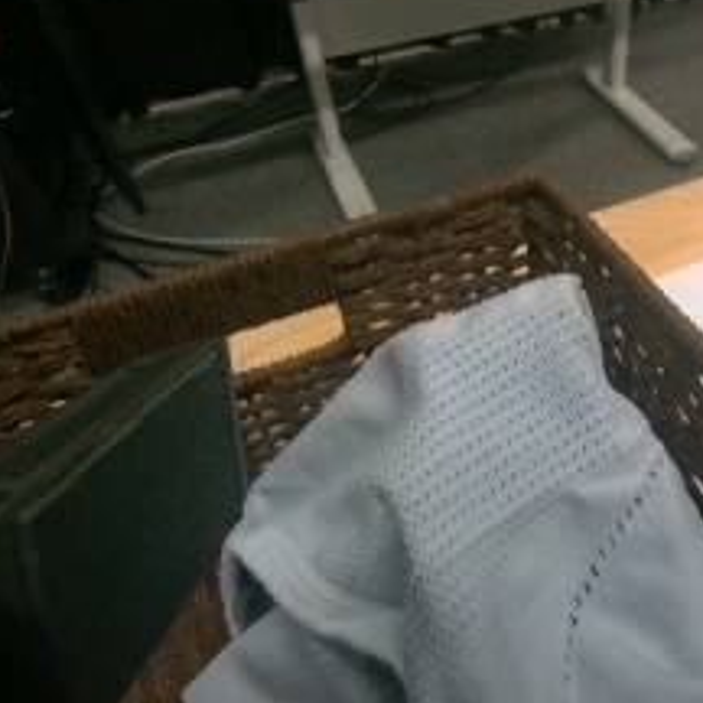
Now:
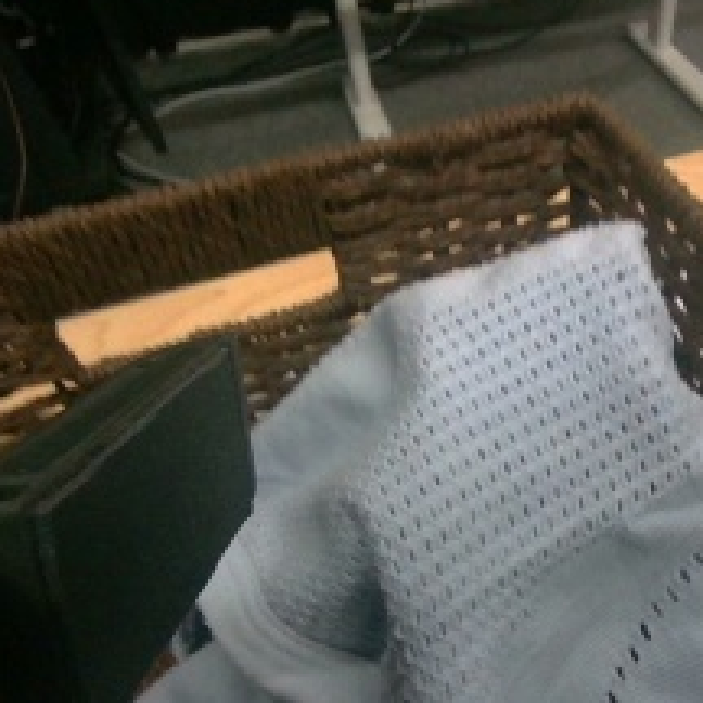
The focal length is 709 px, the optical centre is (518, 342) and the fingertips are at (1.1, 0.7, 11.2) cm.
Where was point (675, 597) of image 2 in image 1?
[614, 543]
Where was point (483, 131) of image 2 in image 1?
[455, 204]
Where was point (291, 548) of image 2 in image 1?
[329, 531]
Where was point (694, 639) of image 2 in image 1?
[630, 573]
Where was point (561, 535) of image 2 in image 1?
[528, 500]
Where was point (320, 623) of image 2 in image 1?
[357, 579]
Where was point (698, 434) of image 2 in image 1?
[622, 423]
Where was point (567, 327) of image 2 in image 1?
[525, 352]
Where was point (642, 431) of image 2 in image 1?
[582, 423]
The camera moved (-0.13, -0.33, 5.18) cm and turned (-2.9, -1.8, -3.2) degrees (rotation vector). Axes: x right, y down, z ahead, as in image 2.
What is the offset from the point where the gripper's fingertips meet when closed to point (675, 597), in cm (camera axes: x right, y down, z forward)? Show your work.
In image 1: (614, 543)
Lens distortion: small
With the camera's turn undone = (614, 543) rotated by (2.9, 1.8, 3.2) degrees = (625, 511)
Shift in y = 511 − 597 = -86 px
Pixels from centre = 511 − 342 = 169 px
Depth = (focal length × move down − pixels from centre × move ahead) ÷ shift = (709 × (-0.33) − 169 × 5.18) ÷ (-86) = (-233.97 − 875.42) ÷ (-86) = -1109.39 ÷ (-86) = 12.9 cm
Right of the camera = (x − centre x) × depth ÷ focal length = (675 − 518) × 12.9 ÷ 709 = 2.9 cm
Down from the camera = (y − centre y) × depth ÷ focal length = (597 − 342) × 12.9 ÷ 709 = 4.6 cm
Offset = (right, down, depth) − fingertips = (2.9, 4.6, 12.9) − (1.1, 0.7, 11.2) = (1.8, 3.9, 1.7) cm
Between the fingers? no
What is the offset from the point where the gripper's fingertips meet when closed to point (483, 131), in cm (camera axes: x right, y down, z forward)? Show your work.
In image 1: (455, 204)
Lens distortion: small
With the camera's turn undone = (455, 204) rotated by (2.9, 1.8, 3.2) degrees = (486, 164)
Shift in y = 164 − 131 = 33 px
Pixels from centre = 164 − 342 = -178 px
Depth = (focal length × move down − pixels from centre × move ahead) ÷ shift = (709 × (-0.33) − (-178) × 5.18) ÷ 33 = (-233.97 − (-922.04)) ÷ 33 = 688.07 ÷ 33 = 20.9 cm
Right of the camera = (x − centre x) × depth ÷ focal length = (483 − 518) × 20.9 ÷ 709 = -1.0 cm
Down from the camera = (y − centre y) × depth ÷ focal length = (131 − 342) × 20.9 ÷ 709 = -6.2 cm
Offset = (right, down, depth) − fingertips = (-1.0, -6.2, 20.9) − (1.1, 0.7, 11.2) = (-2.1, -6.9, 9.7) cm
Between the fingers? no
